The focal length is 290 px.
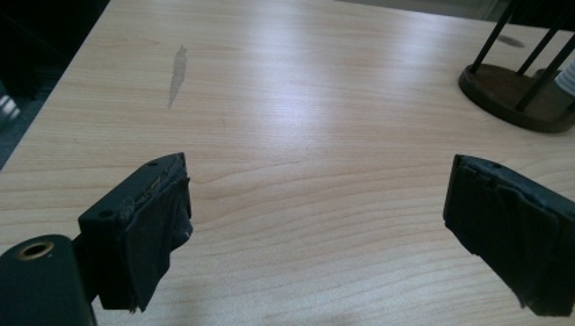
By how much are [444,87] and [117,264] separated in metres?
0.31

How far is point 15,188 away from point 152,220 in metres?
0.11

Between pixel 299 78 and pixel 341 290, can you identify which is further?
pixel 299 78

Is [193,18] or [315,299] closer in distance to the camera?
[315,299]

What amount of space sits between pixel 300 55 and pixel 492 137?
0.18 m

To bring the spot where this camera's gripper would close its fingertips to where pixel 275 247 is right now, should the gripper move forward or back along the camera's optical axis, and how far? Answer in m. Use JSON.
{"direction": "forward", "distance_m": 0.022}

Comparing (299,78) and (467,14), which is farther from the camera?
(467,14)

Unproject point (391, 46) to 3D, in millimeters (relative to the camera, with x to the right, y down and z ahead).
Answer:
(123, -135, 343)

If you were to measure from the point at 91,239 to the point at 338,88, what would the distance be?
0.22 metres

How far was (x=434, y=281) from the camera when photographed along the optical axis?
0.445 ft

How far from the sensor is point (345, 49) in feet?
1.03

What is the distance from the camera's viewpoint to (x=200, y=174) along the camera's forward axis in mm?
158

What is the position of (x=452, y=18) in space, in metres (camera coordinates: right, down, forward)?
(0.279, -0.241, 0.488)

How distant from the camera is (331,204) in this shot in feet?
0.52

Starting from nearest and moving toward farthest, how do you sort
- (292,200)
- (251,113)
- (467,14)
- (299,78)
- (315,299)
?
(315,299), (292,200), (251,113), (299,78), (467,14)

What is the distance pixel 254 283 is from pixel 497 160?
0.656 feet

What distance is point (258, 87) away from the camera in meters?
0.23

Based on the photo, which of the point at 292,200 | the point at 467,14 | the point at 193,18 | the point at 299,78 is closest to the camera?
the point at 292,200

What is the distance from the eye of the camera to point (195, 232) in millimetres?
133

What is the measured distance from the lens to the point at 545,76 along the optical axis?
246 millimetres

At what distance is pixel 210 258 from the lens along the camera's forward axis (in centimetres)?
12.5

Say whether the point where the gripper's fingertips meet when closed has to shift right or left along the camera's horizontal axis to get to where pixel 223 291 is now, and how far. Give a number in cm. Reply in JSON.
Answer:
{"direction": "left", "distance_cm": 3.6}

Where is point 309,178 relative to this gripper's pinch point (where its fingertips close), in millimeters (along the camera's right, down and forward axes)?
(3, 3, 57)

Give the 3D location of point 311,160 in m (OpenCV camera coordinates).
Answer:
(0.015, -0.001, 0.180)

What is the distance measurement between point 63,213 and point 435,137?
23.6 cm

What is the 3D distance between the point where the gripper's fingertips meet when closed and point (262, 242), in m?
0.04

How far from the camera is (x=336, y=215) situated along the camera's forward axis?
0.15 meters
